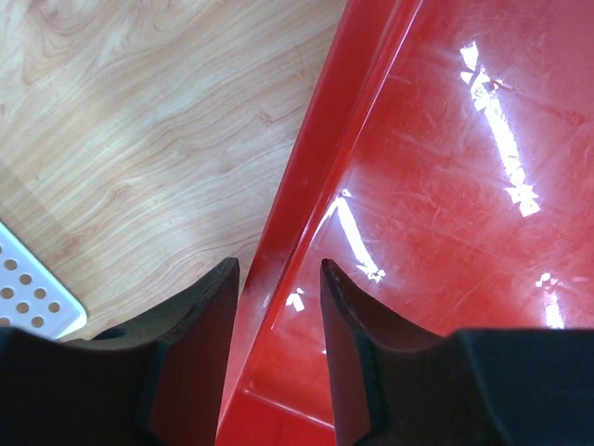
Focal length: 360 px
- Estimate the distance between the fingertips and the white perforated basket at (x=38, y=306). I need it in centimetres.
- 22.8 centimetres.
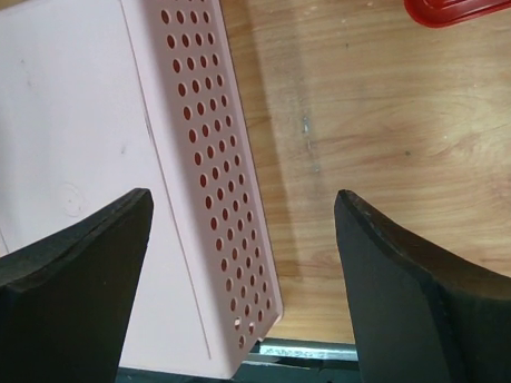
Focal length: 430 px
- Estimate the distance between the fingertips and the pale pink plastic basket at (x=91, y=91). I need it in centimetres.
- 16.1 centimetres.
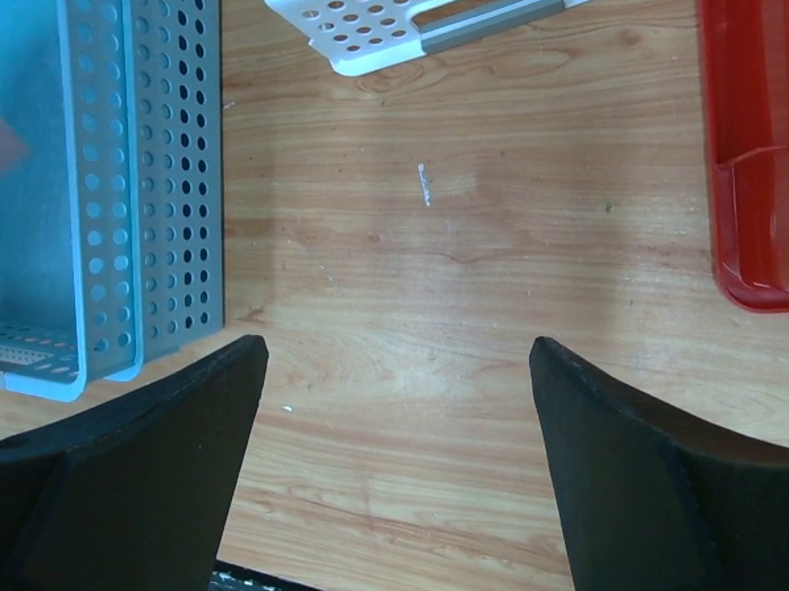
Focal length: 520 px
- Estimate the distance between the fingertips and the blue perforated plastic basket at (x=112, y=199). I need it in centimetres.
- 21.7 centimetres.
